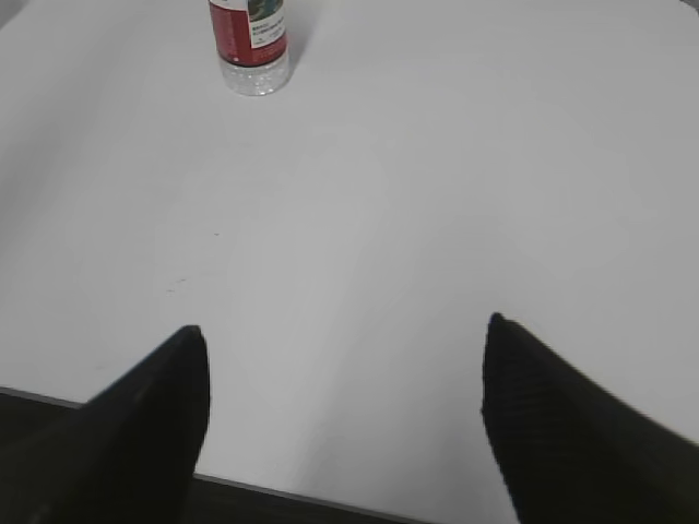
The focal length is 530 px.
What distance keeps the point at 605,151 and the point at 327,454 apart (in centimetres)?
34.3

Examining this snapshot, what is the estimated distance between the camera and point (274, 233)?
40.2 cm

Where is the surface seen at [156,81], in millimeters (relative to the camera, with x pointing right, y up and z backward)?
(-181, 149, -499)

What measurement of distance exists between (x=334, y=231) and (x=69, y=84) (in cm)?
29.2

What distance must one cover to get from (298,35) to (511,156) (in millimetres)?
252

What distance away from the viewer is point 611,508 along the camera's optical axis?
0.073 meters

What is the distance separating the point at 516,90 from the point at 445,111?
3.05 inches

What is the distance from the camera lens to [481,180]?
44.0 centimetres

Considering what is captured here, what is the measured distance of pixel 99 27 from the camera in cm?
54.3

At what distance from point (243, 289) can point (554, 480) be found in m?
0.305

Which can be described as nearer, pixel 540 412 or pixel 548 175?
pixel 540 412

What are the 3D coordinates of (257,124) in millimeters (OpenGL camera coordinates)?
(-83, 103, -470)

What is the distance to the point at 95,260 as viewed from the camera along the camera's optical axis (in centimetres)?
38.2

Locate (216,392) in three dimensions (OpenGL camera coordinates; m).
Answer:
(-0.083, -0.092, -0.330)

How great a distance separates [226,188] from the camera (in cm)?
42.6

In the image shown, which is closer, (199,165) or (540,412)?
(540,412)

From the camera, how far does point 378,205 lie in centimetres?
42.1

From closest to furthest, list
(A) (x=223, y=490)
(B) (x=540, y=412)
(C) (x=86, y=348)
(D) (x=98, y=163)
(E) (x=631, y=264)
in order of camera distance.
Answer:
(B) (x=540, y=412) → (A) (x=223, y=490) → (C) (x=86, y=348) → (E) (x=631, y=264) → (D) (x=98, y=163)

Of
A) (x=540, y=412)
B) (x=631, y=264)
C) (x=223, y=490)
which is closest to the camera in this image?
(x=540, y=412)

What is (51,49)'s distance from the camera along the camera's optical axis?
0.520 m

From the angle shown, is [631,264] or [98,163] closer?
[631,264]

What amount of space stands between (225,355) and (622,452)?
29.9cm

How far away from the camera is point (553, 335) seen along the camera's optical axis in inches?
14.19
